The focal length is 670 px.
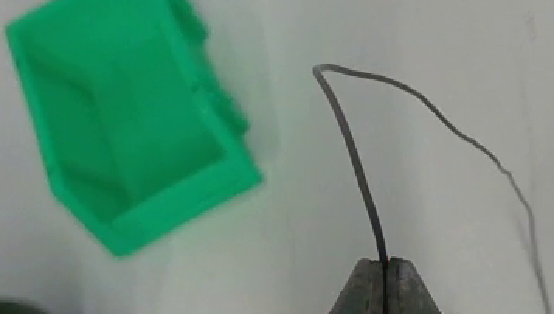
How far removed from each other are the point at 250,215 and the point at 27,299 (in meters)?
0.188

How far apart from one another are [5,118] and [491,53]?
15.73 inches

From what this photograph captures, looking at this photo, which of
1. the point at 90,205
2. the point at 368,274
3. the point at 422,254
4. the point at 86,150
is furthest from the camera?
the point at 86,150

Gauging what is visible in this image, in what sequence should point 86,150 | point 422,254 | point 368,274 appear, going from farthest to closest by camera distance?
1. point 86,150
2. point 422,254
3. point 368,274

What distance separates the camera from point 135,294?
506 millimetres

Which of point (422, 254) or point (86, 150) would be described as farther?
point (86, 150)

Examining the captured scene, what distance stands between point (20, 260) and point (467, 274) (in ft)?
1.133

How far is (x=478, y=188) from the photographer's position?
1.425 feet

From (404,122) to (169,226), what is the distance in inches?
7.03

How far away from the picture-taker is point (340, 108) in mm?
489

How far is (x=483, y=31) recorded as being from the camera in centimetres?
46.6

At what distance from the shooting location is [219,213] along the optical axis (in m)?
0.500

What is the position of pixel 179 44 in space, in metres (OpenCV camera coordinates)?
(-0.062, -0.073, 0.459)

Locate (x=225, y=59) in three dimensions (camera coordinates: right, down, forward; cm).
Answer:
(-3.7, -7.5, 53.7)

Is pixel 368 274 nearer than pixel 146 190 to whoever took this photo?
Yes

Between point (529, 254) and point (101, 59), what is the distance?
1.192 feet

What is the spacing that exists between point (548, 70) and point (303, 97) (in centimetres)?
17.8

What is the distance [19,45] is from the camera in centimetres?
50.8

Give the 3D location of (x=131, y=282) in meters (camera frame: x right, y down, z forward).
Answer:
(-0.105, 0.093, 0.510)

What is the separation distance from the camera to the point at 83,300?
0.520m

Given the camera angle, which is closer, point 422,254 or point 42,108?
point 422,254

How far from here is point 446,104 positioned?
0.460 m

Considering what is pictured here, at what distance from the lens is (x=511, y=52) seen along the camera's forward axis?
1.489 ft
